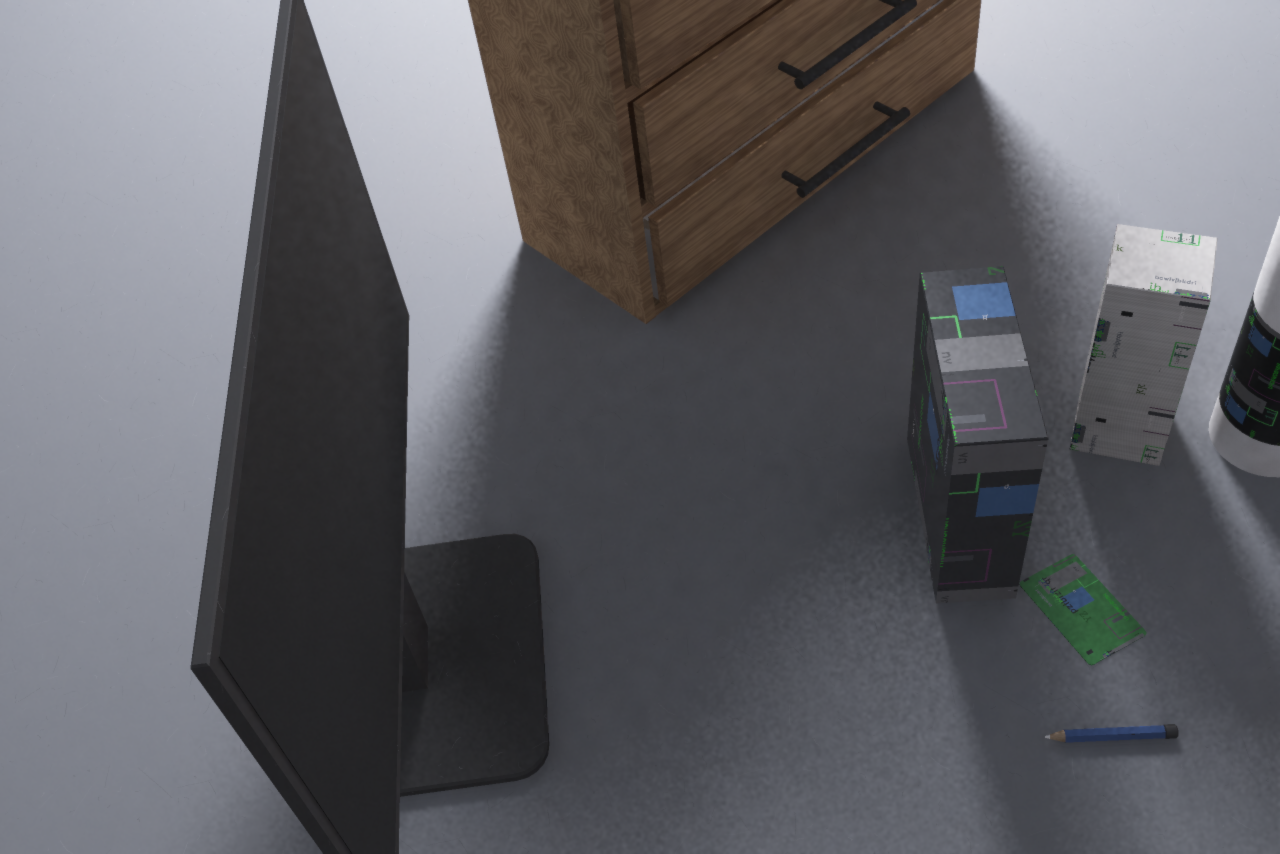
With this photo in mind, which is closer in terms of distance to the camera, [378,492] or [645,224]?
[378,492]

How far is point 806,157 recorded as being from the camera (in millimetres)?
1308

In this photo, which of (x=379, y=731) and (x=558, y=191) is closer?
(x=379, y=731)

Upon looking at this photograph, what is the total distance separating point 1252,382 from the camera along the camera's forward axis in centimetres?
104.4

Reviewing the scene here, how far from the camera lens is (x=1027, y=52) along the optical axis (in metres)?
1.486

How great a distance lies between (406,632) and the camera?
99.6 centimetres

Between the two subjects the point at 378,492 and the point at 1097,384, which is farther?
the point at 1097,384

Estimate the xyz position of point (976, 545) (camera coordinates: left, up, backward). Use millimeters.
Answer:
(-247, -87, -996)

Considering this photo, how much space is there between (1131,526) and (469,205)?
73.3 cm

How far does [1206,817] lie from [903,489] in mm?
340

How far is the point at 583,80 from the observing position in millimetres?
1101

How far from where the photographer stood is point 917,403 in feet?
3.537

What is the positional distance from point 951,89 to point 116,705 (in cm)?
102.6

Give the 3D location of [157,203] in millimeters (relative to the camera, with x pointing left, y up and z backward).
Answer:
(526, 243, -1476)

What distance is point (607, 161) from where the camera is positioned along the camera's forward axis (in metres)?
1.151

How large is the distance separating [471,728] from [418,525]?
20.9 centimetres

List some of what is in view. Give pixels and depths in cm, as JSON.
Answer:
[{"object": "box", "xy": [973, 434], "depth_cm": 90.9}, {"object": "card", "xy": [1082, 609], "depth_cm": 104.0}]

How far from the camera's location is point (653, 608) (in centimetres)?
108.2
